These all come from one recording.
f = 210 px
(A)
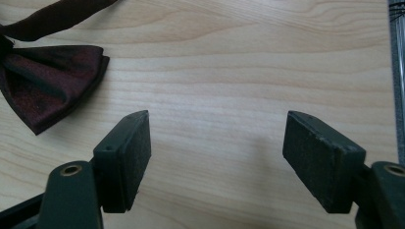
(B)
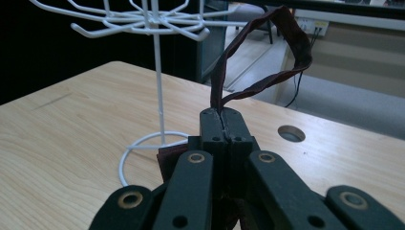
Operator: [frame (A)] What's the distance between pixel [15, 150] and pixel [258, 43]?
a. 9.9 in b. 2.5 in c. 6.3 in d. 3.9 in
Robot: c
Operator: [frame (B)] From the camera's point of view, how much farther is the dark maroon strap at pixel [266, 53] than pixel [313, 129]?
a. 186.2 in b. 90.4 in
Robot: b
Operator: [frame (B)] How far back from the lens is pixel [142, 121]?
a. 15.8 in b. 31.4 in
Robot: a
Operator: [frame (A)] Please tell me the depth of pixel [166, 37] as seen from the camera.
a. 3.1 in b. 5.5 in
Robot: b
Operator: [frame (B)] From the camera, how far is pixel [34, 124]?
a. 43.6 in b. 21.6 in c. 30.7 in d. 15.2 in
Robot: d
